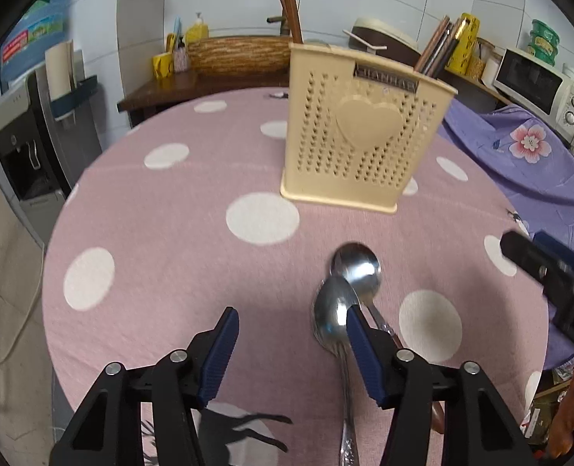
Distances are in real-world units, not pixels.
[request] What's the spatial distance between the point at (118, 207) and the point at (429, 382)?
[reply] 31 centimetres
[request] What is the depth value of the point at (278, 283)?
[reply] 19 centimetres
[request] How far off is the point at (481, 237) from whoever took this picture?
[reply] 25 centimetres
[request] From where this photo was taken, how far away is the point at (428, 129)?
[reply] 17 centimetres
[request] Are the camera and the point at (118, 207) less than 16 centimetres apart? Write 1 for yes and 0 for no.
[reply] 0
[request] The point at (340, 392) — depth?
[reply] 13 centimetres
